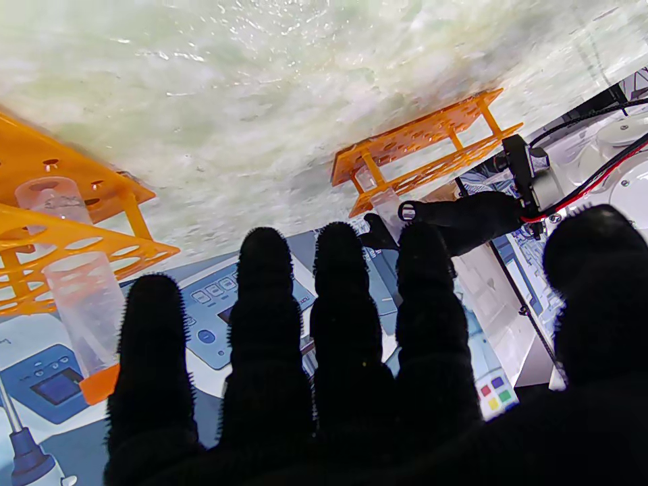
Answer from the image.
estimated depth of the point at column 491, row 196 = 39.1cm
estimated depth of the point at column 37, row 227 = 15.6cm
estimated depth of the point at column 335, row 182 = 46.4cm
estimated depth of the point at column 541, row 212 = 36.5cm
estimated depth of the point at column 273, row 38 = 18.7cm
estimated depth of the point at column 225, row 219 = 43.1cm
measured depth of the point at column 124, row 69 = 16.6cm
